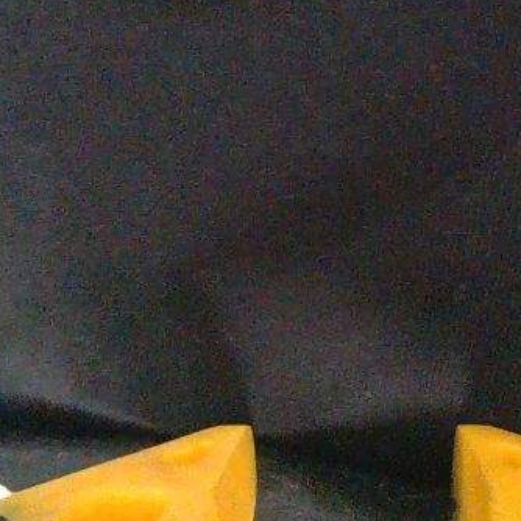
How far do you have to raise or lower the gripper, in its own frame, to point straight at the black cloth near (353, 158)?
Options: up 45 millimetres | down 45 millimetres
up 45 millimetres
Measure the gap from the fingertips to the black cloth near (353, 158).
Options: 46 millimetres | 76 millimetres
46 millimetres
